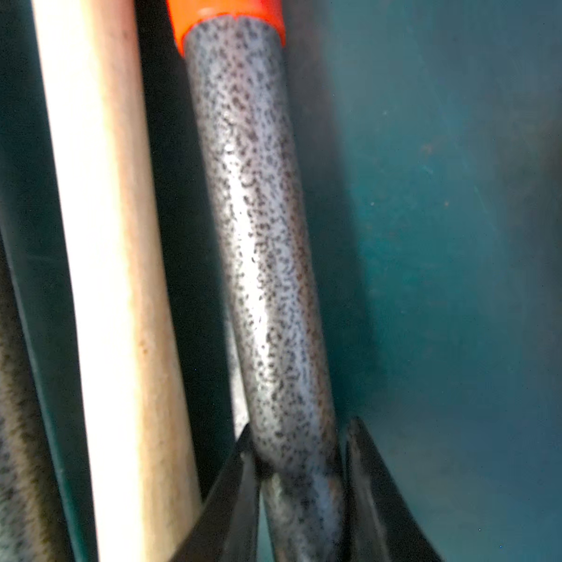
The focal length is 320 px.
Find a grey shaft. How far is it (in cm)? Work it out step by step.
Pixel: (233, 48)
Edge pixels: (226, 295), (314, 282)
Apparent size = sqrt((314 - 226)^2 + (295 - 282)^2) = 89 px
True size: about 2.1 cm
Depth = focal length * true size / apparent size = 320 * 2.1 / 89 = 7.6 cm
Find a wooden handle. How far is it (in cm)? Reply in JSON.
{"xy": [133, 395], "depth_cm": 7.4}
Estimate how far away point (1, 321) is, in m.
0.077
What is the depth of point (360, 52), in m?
0.084
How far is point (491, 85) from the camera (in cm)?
8.5
